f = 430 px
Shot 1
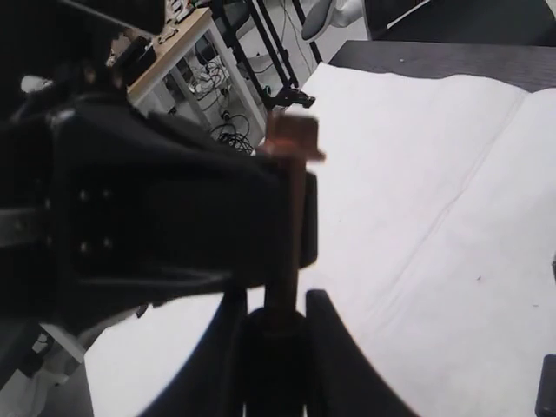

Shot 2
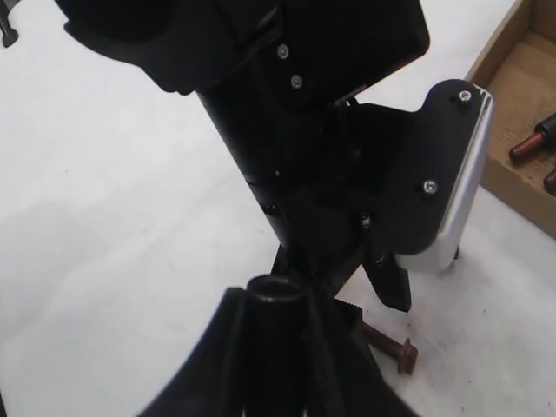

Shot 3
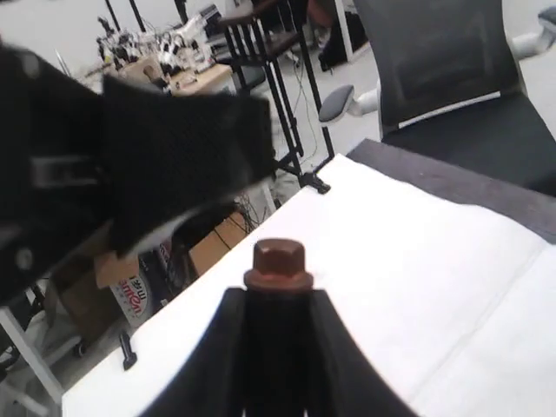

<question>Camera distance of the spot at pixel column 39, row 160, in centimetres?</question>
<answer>Looks like 13.3 centimeters.</answer>
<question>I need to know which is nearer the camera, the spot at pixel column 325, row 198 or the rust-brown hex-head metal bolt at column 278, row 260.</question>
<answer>It looks like the rust-brown hex-head metal bolt at column 278, row 260 is nearer.</answer>
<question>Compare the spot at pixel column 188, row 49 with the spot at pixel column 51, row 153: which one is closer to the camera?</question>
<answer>the spot at pixel column 51, row 153</answer>
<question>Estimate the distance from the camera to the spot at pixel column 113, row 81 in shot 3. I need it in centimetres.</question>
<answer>Estimated at 12.9 centimeters.</answer>
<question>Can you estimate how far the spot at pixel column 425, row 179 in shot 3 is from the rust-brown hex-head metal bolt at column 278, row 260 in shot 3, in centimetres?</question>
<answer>Roughly 49.2 centimeters.</answer>
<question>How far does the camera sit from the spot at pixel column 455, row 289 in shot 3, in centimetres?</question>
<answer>I'd say 41.5 centimeters.</answer>
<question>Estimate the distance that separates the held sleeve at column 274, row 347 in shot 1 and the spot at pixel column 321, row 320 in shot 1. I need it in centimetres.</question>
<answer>Around 1.3 centimeters.</answer>
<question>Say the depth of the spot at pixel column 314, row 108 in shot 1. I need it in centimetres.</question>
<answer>Estimated at 60.2 centimeters.</answer>
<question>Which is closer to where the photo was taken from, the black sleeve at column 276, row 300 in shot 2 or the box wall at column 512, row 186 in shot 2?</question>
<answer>Closer: the black sleeve</answer>
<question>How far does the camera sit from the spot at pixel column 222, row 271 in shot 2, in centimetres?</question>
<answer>The spot at pixel column 222, row 271 in shot 2 sits about 33.0 centimeters away.</answer>
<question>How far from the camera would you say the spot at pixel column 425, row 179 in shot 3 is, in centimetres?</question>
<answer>56.2 centimeters, roughly.</answer>
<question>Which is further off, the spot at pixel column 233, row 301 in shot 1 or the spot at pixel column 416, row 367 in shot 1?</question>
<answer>The spot at pixel column 416, row 367 in shot 1 is further away.</answer>
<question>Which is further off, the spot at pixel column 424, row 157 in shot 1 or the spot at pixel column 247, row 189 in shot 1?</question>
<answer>The spot at pixel column 424, row 157 in shot 1 is further.</answer>
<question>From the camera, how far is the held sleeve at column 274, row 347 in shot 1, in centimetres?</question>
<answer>Somewhere near 10.3 centimeters.</answer>
